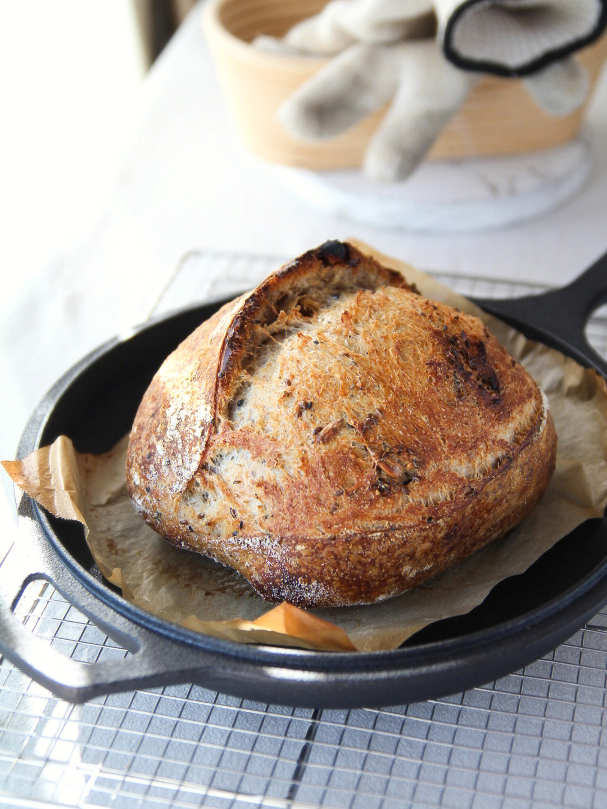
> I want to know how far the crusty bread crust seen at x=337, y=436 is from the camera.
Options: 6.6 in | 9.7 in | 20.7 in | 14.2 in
20.7 in
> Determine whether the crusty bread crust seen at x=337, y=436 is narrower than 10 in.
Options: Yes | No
Yes
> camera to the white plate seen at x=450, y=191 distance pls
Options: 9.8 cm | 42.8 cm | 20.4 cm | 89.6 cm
89.6 cm
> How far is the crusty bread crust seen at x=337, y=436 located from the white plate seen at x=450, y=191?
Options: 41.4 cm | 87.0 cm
41.4 cm
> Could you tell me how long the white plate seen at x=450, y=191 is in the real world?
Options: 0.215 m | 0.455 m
0.215 m
